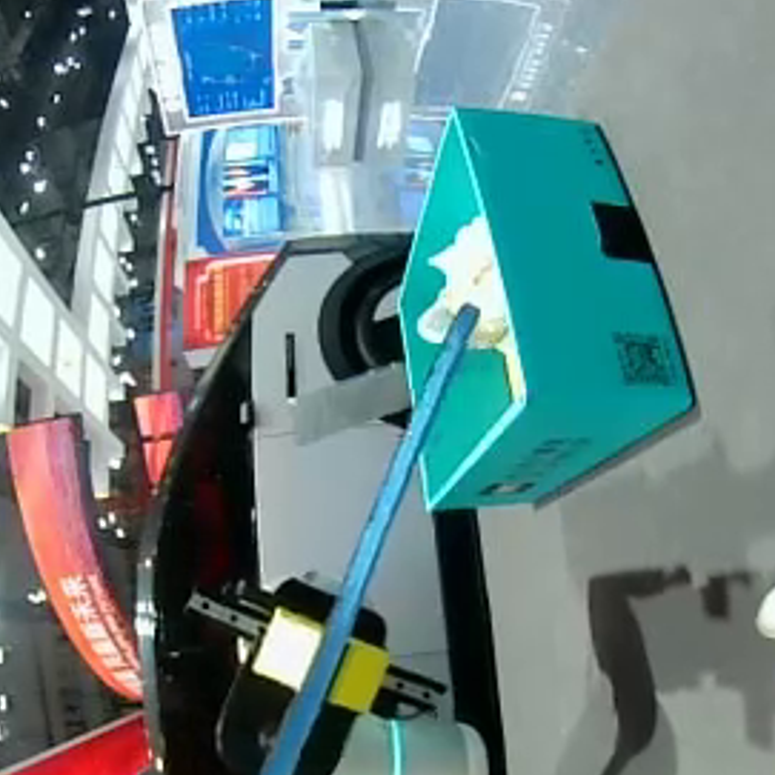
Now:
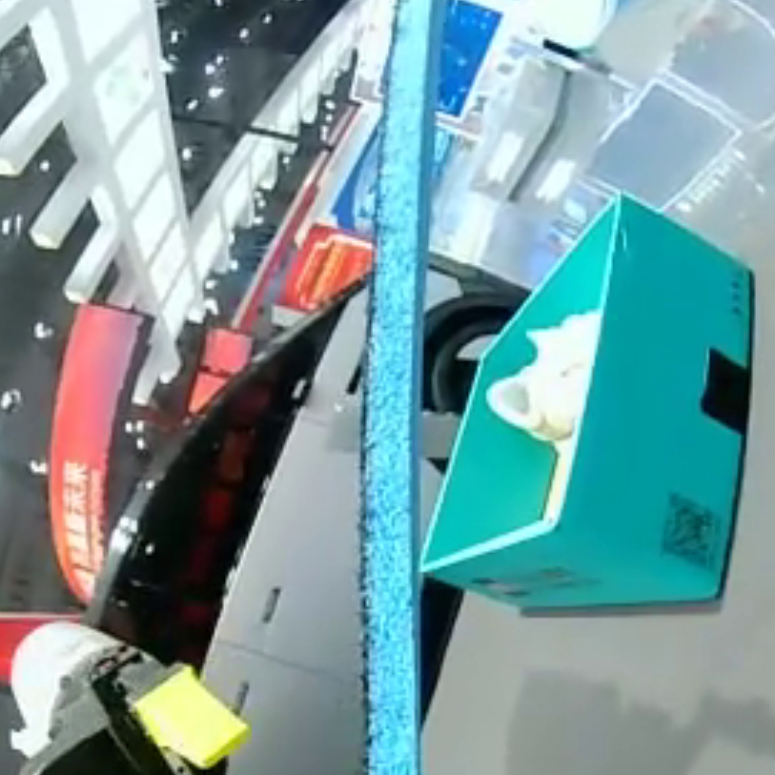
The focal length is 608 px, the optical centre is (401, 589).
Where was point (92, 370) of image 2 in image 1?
[45, 486]
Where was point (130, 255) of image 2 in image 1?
[31, 368]
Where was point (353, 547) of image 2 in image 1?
[360, 525]
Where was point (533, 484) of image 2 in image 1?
[492, 385]
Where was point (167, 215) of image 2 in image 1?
[48, 317]
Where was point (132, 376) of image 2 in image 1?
[85, 475]
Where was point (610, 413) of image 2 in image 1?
[530, 293]
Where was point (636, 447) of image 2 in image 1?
[566, 307]
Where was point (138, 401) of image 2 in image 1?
[101, 496]
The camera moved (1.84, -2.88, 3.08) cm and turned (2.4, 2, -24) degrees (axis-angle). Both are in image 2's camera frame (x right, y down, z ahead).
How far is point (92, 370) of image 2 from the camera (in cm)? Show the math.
Same point in image 1: (45, 486)
Lens distortion: too large to triangulate
Estimated depth ≈ 590.4 cm
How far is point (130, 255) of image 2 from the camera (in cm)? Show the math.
Same point in image 1: (31, 368)
Lens distortion: too large to triangulate
Estimated depth ≈ 595.5 cm
